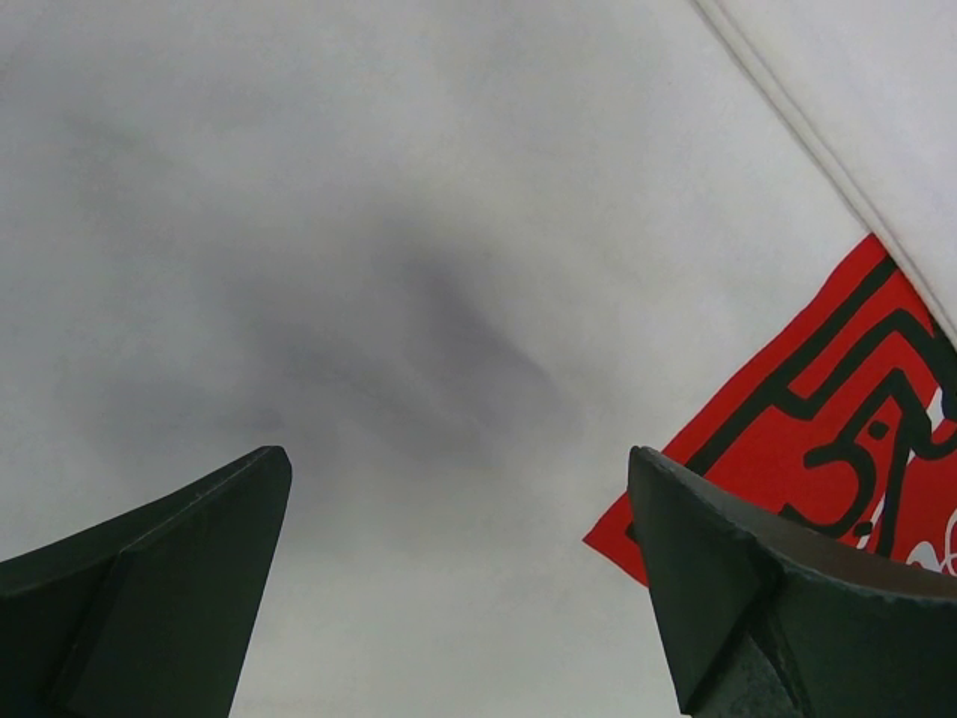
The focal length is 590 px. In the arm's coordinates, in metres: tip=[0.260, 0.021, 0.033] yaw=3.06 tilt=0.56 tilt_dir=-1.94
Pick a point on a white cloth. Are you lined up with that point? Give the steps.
White cloth: pixel (450, 250)
Going straight down, the gripper lands at: (443, 420)
Gap right in the image ≈ 0.002 m
Gap up in the image ≈ 0.049 m
Image right, in the arm's axes = (cos(yaw), sin(yaw)) = (cos(3.06), sin(3.06)) = (-0.997, 0.082)
Image up, in the arm's axes = (-sin(yaw), cos(yaw)) = (-0.082, -0.997)
Move = gap right * image right + gap up * image up = 0.002 * (-0.997, 0.082) + 0.049 * (-0.082, -0.997) = (-0.006, -0.049) m
Target = tip + move = (0.260, 0.021) + (-0.006, -0.049) = (0.254, -0.028) m
Length of the move = sqrt((-0.006)^2 + (-0.049)^2) = 0.049 m
Lined up (within 0.02 m)? 0.049 >= 0.02, so no
